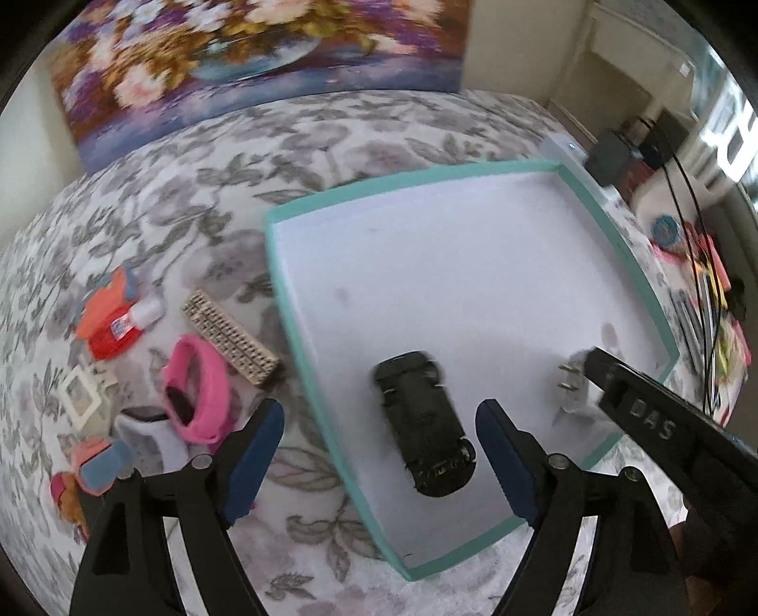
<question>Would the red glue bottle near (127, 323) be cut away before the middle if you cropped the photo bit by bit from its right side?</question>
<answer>no</answer>
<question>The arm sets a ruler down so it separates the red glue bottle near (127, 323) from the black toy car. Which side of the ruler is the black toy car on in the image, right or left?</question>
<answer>right</answer>
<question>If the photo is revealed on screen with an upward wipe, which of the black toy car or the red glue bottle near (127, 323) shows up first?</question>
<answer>the black toy car</answer>
